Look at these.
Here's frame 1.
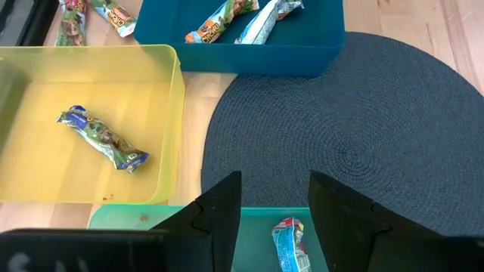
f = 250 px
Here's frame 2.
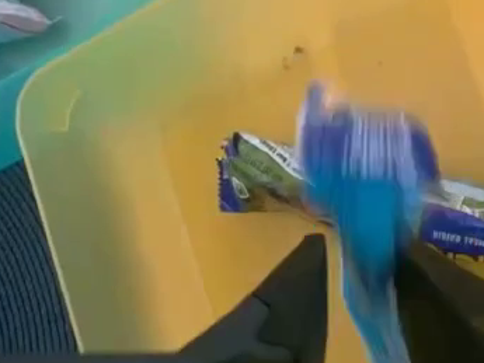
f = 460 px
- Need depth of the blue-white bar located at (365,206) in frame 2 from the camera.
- About 100 mm.
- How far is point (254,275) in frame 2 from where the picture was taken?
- About 202 mm.
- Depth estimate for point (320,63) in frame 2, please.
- About 189 mm.
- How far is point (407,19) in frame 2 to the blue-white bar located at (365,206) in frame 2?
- About 108 mm.
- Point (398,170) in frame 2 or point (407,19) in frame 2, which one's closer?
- Point (398,170) in frame 2.
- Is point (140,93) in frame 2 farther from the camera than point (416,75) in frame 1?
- No.
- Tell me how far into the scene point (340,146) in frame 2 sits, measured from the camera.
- About 106 mm.
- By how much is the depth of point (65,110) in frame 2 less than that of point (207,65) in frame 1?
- 148 mm.
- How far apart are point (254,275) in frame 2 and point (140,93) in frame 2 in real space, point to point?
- About 94 mm.
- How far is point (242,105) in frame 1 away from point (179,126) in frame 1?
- About 87 mm.
